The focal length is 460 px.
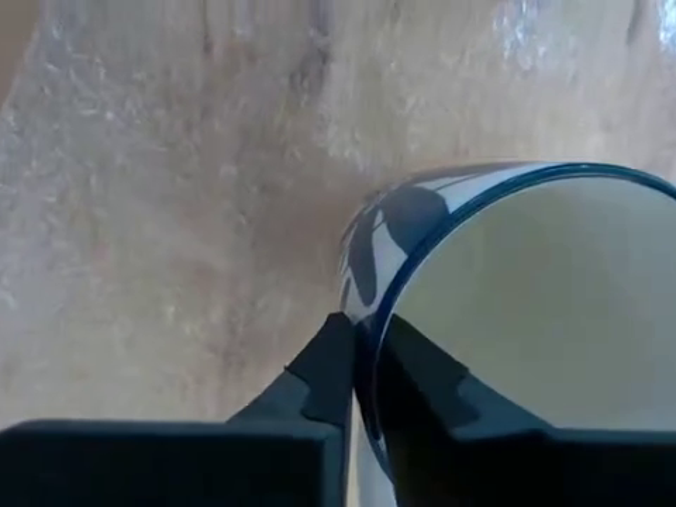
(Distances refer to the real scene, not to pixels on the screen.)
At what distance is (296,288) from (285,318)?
16 millimetres

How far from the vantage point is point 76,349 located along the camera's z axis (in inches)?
7.73

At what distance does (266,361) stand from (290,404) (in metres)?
0.158

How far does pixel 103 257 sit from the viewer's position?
192mm

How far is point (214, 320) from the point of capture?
208 mm

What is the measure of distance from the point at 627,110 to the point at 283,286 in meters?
0.192

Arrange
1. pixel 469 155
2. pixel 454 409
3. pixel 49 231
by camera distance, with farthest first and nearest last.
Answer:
pixel 469 155 > pixel 49 231 > pixel 454 409

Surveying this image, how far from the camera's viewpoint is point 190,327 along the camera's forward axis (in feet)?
0.675

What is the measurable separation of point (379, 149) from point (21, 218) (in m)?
0.155

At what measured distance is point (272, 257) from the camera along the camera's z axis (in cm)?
20.8

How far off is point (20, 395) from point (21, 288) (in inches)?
1.95

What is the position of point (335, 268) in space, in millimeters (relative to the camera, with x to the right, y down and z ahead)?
(-1, 7, 215)

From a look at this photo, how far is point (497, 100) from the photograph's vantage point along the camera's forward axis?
0.711 feet

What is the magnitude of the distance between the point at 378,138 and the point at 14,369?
0.191 m

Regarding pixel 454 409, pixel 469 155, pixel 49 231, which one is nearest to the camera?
pixel 454 409

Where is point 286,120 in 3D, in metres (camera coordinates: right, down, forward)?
(-0.023, -0.058, 0.197)

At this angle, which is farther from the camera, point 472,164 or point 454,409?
point 472,164

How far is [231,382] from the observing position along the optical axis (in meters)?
0.215

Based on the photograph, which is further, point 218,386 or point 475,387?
point 218,386

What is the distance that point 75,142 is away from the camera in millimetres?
181

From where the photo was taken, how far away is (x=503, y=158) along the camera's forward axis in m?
0.223

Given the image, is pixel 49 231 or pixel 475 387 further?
pixel 49 231

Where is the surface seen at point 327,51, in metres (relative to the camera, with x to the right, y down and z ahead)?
(-0.005, -0.087, 0.196)
